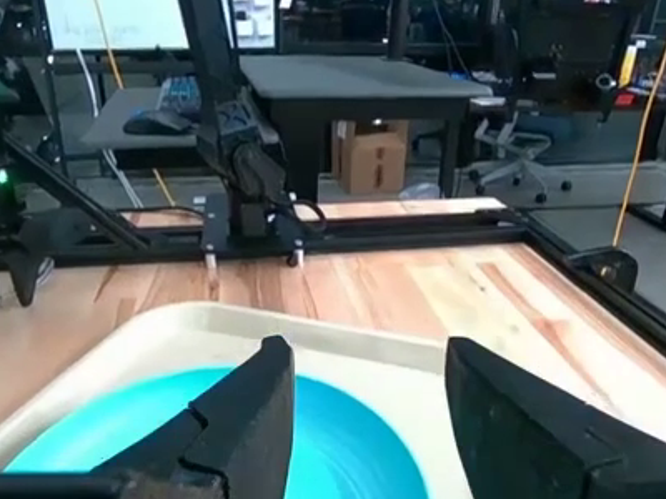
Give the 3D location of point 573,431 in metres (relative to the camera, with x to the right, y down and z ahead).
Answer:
(0.030, 0.023, 0.067)

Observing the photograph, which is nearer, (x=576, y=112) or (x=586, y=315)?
(x=586, y=315)

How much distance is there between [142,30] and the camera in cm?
300.7

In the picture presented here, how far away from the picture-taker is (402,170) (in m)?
3.511

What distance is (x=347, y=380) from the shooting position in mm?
447

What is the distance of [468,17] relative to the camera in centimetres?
344.8

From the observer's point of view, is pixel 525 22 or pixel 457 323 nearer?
pixel 457 323

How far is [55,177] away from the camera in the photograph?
61.2 centimetres

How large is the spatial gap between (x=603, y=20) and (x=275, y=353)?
2.589 metres

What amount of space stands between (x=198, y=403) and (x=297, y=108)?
3.210ft

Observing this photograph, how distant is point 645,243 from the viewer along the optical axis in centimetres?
303.3

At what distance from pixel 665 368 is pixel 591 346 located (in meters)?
0.061

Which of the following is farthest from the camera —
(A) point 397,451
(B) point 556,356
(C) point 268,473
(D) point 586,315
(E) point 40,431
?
(D) point 586,315

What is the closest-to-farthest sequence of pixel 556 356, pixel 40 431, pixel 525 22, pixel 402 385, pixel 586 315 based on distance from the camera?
pixel 40 431 → pixel 402 385 → pixel 556 356 → pixel 586 315 → pixel 525 22

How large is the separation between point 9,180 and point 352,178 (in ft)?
9.932

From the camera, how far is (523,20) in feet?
7.339

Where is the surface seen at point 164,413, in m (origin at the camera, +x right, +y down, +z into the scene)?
(-0.120, 0.116, 0.378)

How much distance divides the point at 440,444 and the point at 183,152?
750 mm

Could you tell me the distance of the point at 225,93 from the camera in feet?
1.937

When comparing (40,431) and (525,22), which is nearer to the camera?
(40,431)

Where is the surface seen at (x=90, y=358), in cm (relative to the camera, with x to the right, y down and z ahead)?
(-19.5, 8.8, 43.0)

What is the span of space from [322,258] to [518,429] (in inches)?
23.54

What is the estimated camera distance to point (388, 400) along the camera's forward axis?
0.427 meters
